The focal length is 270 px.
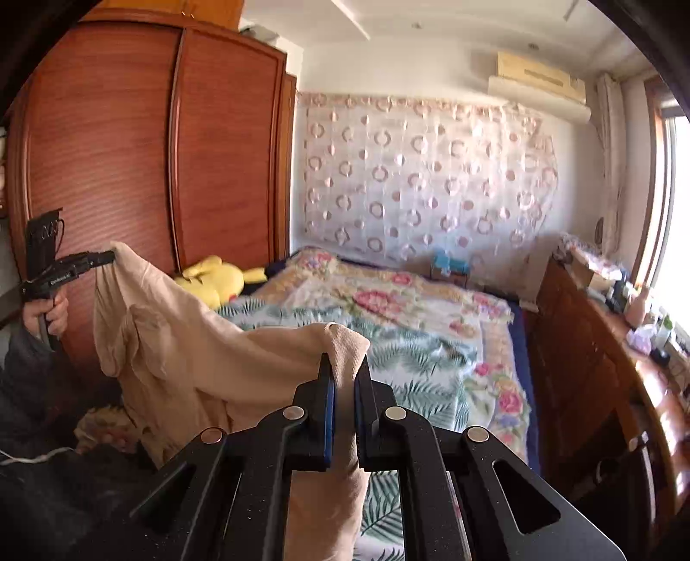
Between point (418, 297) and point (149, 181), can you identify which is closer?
point (149, 181)

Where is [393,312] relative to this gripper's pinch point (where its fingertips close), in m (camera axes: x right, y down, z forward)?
(0.238, 0.048, 1.119)

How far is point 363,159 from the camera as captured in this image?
6.760 feet

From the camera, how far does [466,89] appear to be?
147.0cm

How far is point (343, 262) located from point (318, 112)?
4.908 ft

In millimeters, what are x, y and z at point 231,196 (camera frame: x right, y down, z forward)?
(-573, -507, 1226)

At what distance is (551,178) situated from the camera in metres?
1.445

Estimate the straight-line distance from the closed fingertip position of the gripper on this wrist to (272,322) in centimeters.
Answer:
55.9

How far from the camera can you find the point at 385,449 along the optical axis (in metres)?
0.069

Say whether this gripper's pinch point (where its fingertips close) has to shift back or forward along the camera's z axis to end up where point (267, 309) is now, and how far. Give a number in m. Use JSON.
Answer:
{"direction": "forward", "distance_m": 0.588}

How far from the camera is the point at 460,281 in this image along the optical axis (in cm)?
185.7

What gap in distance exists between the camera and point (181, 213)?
0.979m

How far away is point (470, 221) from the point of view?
190.6cm

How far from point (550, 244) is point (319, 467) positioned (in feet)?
7.682

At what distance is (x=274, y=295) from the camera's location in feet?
4.107

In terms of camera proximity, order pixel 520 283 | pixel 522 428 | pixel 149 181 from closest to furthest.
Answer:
pixel 522 428 < pixel 149 181 < pixel 520 283

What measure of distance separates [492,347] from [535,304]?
125.1 centimetres

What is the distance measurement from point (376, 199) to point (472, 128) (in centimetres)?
102.8

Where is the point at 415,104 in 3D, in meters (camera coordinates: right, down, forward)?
(0.584, -1.529, 1.690)

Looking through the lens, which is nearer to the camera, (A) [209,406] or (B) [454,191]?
(A) [209,406]

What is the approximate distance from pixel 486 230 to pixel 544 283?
2.193ft

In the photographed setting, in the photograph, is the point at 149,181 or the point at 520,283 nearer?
the point at 149,181

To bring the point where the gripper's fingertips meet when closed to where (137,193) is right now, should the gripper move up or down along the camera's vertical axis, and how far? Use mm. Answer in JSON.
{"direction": "up", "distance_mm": 437}

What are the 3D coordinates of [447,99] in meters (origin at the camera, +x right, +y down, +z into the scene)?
(0.830, -1.540, 1.577)

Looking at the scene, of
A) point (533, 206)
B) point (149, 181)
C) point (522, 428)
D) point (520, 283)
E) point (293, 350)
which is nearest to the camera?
point (293, 350)

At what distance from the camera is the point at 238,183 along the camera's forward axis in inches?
48.78

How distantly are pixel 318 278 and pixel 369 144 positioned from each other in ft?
4.302
